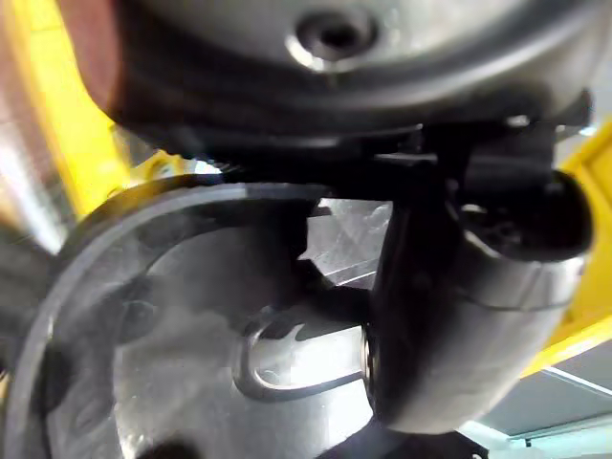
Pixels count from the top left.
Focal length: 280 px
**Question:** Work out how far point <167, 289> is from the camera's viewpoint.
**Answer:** The depth of point <167, 289> is 8.1 centimetres.

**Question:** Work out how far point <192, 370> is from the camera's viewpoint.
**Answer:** The depth of point <192, 370> is 9.2 centimetres.

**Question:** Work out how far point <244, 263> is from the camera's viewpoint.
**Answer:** The depth of point <244, 263> is 8.6 centimetres.

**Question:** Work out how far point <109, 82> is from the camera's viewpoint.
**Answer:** The depth of point <109, 82> is 5.0 centimetres.

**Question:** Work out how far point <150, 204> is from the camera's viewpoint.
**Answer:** The depth of point <150, 204> is 6.3 centimetres.

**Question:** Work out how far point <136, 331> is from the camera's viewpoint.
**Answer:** The depth of point <136, 331> is 8.0 centimetres.

